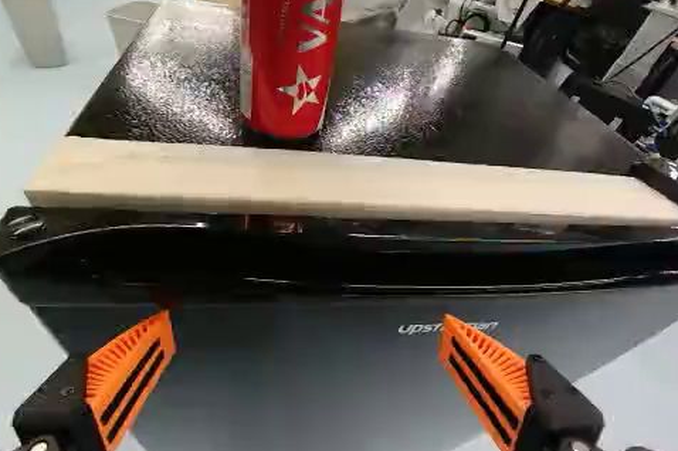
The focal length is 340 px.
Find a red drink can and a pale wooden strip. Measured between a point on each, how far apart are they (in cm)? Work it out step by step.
Red drink can: pixel (294, 29), depth ≈ 18.5 cm
Pale wooden strip: pixel (353, 185), depth ≈ 20.8 cm
Offset across the image ≈ 8.8 cm
Depth offset = 20.8 − 18.5 = 2.3 cm
Distance = √(offset across the image² + depth offset²) = √(8.8² + 2.3²) = 9.1 cm
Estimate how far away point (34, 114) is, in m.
1.585
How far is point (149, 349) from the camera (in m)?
0.153
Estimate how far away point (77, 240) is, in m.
0.163
